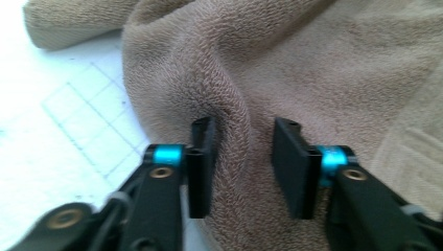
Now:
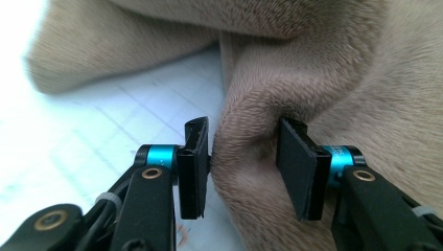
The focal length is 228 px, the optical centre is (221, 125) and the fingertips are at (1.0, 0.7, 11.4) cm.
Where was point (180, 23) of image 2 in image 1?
out of view
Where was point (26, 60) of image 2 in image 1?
[25, 10]
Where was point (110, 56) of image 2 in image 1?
[109, 12]
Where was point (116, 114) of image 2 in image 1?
[109, 69]
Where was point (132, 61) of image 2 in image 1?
[128, 17]
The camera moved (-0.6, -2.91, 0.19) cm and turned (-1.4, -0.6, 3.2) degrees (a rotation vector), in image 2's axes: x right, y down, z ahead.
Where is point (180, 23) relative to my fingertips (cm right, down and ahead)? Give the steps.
In image 1: out of view, so can't triangulate
Depth by eye ≈ 15.2 cm
Right of the camera = (x - centre x) · depth / focal length = (180 - 221) · 15.2 / 228 = -2.7 cm
Down from the camera = (y - centre y) · depth / focal length = (23 - 125) · 15.2 / 228 = -6.8 cm
From the fingertips = (right, down, depth) - fingertips = (-2.7, -6.8, 15.2) - (1.0, 0.7, 11.4) = (-3.7, -7.5, 3.8) cm
Between the fingers? no
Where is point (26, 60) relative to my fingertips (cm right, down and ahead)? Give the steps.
In image 1: (25, 10)
Lens distortion: small
Without the rotation = (25, 10) rotated by (1.4, 0.6, -3.2) degrees = (21, 15)
Parallax in y = 15 - 60 = -45 px
Pixels from centre = 15 - 125 = -110 px
Depth = (focal length · move down - pixels from centre · move ahead) / parallax = (228 · (-2.91) - (-110) · 0.19) / (-45) = (-663.48 - (-20.9)) / (-45) = -642.58 / (-45) = 14.3 cm
Right of the camera ≈ -12.4 cm
Down from the camera ≈ -4.2 cm
From the fingertips = (right, down, depth) - fingertips = (-12.4, -4.2, 14.3) - (1.0, 0.7, 11.4) = (-13.4, -4.9, 2.9) cm
Between the fingers? no
